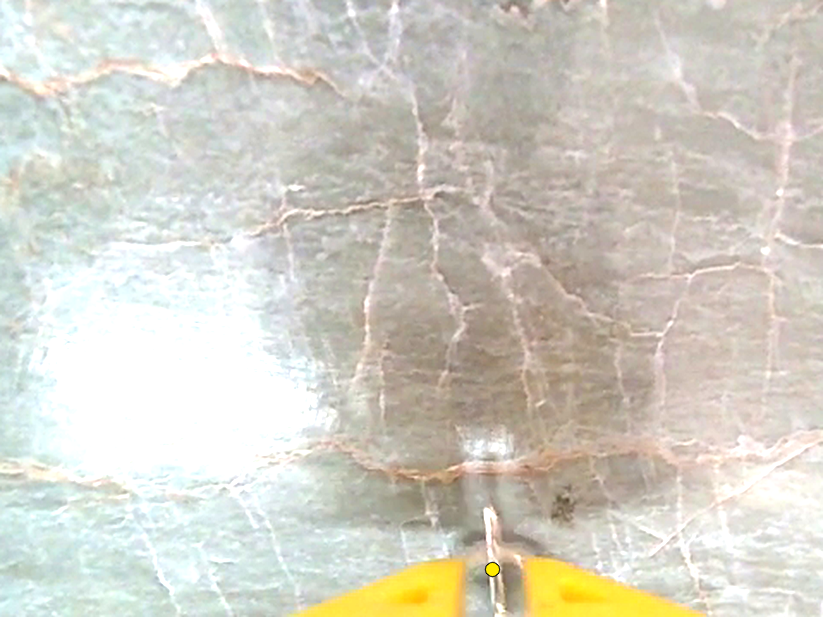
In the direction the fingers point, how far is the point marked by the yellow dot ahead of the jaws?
approximately 0.012 m

